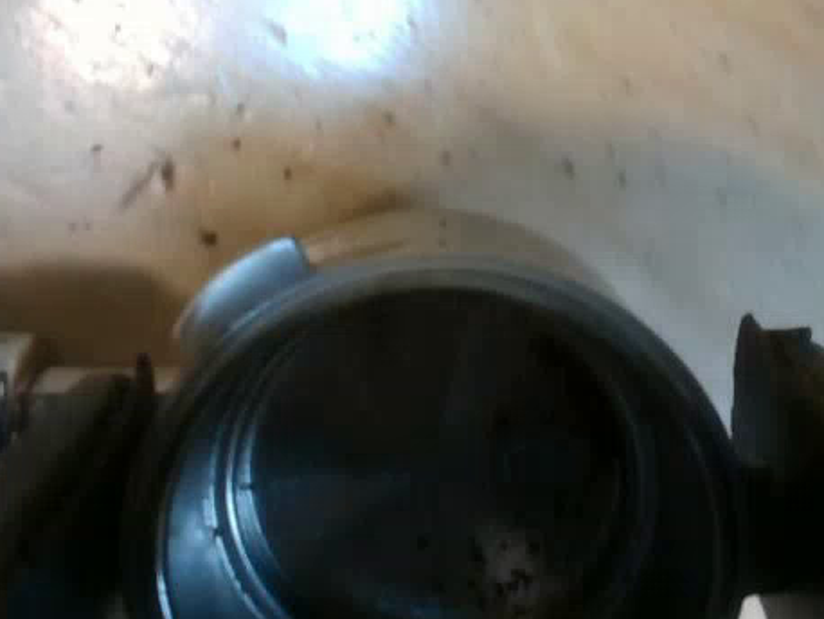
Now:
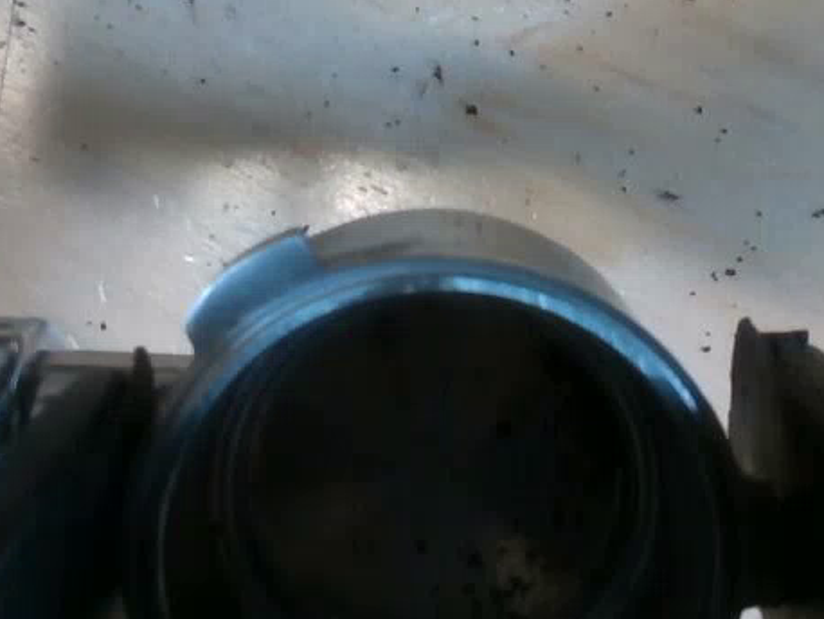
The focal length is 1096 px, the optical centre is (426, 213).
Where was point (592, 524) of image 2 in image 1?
moved
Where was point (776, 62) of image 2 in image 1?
[661, 286]
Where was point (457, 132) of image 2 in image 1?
[178, 267]
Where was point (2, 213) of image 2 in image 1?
out of view
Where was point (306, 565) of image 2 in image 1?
moved
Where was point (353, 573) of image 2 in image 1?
moved
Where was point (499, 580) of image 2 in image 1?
moved
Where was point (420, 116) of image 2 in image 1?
[123, 230]
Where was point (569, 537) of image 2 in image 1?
moved
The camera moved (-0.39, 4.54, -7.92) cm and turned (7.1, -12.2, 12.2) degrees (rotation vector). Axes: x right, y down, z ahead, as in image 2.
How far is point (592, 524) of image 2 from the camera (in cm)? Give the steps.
In image 1: it moved, so can't triangulate
Depth by eye ≈ 13.1 cm
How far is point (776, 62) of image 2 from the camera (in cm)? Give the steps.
In image 1: (661, 286)
Lens distortion: small
With the camera's turn undone = (661, 286) rotated by (-7.1, 12.2, -12.2) degrees = (951, 352)
Shift in y = 352 − 62 = 290 px
Pixels from centre = 352 − 213 = 139 px
Depth = (focal length × move down − pixels from centre × move ahead) ÷ shift = (1096 × 4.54 − 139 × (-7.92)) ÷ 290 = (4975.84 − (-1100.88)) ÷ 290 = 6076.72 ÷ 290 = 21.0 cm
